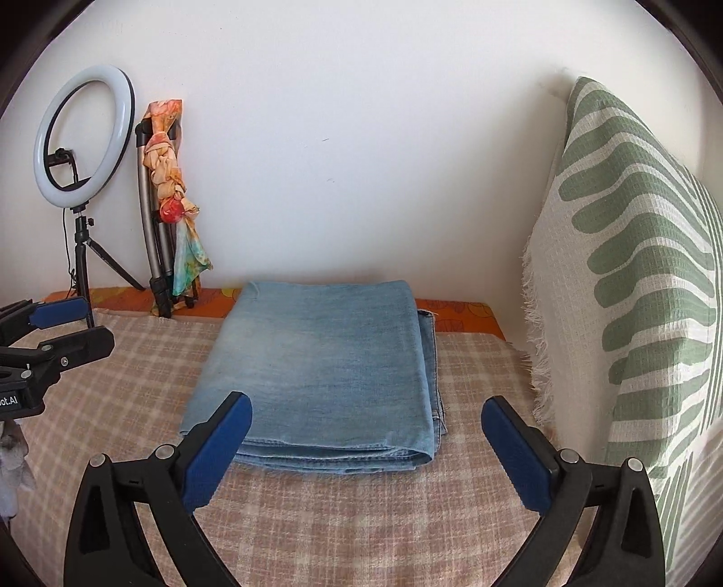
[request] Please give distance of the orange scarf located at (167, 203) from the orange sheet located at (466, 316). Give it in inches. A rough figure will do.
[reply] 18 in or so.
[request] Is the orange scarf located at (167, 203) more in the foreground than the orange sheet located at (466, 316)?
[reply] Yes.
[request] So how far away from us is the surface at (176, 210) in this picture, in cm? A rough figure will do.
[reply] The depth is 27 cm.
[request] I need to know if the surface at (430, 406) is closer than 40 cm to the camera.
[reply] Yes.
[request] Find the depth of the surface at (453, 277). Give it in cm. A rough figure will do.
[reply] Maybe 42 cm.
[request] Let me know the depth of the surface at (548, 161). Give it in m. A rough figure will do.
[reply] The depth is 0.29 m.
